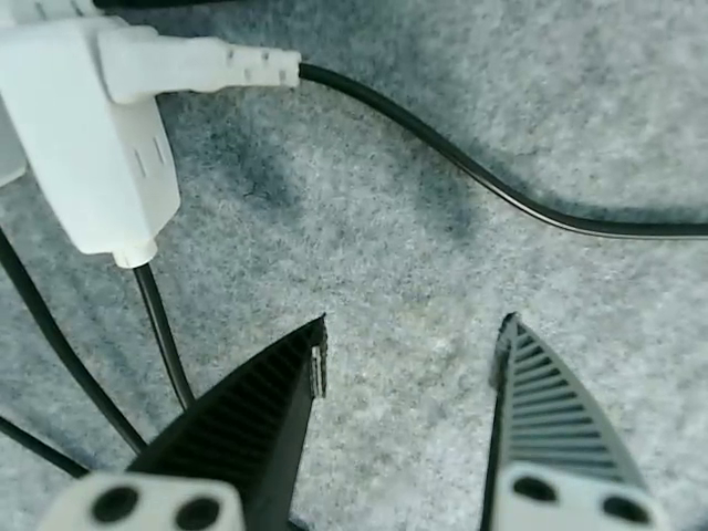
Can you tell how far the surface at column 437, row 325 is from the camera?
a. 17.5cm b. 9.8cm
a

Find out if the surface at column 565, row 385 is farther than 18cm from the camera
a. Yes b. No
b

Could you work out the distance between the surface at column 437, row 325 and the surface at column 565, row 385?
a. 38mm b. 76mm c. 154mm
b

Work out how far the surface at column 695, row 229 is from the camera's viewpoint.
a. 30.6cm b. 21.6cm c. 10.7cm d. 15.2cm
d

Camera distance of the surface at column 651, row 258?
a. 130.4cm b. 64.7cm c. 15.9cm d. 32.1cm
c

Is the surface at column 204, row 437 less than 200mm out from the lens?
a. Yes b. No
a

